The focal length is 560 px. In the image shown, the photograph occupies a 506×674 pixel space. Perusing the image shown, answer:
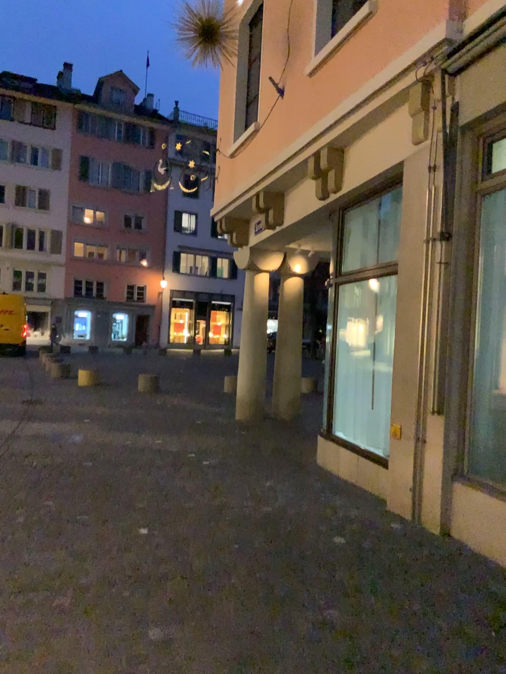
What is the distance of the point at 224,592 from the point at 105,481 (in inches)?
92.7

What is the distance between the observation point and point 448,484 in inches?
157

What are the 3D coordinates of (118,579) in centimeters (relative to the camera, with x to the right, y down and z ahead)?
(-72, 135, 303)

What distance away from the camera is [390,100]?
4582mm

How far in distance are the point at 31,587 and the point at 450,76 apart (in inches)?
162

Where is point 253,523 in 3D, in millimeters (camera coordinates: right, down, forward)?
(7, 1385, 3988)

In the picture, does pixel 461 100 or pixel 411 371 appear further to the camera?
pixel 411 371

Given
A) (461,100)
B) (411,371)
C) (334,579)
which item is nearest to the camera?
(334,579)

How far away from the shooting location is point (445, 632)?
2582 millimetres

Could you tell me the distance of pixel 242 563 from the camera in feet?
10.7

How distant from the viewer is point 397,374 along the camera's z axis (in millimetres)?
4328

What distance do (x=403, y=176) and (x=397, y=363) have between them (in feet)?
4.88

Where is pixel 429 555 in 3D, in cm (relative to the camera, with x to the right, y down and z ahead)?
(110, 140, 346)

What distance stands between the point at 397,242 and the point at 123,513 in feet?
9.80

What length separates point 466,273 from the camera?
13.0 feet

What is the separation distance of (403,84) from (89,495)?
412 centimetres

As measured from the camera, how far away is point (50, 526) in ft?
12.6

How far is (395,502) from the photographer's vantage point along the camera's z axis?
4.30 meters

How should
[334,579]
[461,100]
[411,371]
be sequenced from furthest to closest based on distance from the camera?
[411,371] > [461,100] > [334,579]

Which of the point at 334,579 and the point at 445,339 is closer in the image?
the point at 334,579

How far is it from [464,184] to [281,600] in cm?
297

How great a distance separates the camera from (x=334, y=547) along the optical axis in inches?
140
